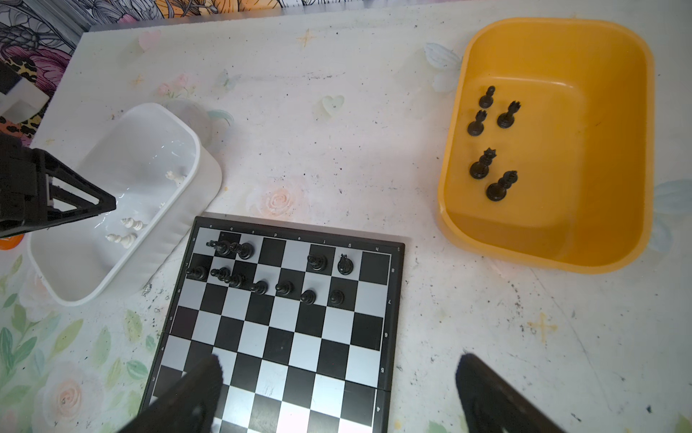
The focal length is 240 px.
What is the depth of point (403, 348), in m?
0.263
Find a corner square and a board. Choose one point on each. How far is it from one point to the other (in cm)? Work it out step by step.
Corner square: pixel (376, 262), depth ~ 27.5 cm
Board: pixel (306, 359), depth ~ 26.3 cm
Gap across the image ~ 12.4 cm
Depth gap = 27.5 - 26.3 = 1.2 cm
Distance = sqrt(gap across the image**2 + depth gap**2) = sqrt(12.4**2 + 1.2**2) = 12.5 cm
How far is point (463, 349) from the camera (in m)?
0.253
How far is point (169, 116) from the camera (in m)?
0.323
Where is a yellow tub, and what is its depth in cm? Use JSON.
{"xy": [570, 220], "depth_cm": 26.1}
